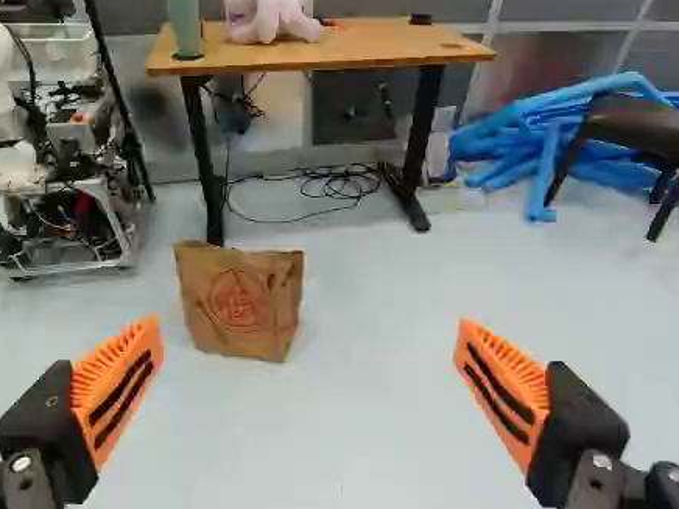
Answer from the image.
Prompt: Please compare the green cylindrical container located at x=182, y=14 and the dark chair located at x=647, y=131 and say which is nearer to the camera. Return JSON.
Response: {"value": "green cylindrical container"}

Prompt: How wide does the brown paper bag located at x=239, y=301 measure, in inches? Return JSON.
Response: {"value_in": 13.6}

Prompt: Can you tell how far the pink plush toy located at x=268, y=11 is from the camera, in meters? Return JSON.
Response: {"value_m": 1.132}

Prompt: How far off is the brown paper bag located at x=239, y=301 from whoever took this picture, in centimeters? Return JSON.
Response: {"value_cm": 107.7}

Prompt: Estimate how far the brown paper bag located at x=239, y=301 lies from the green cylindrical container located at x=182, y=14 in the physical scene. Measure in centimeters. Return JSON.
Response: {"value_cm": 82.0}

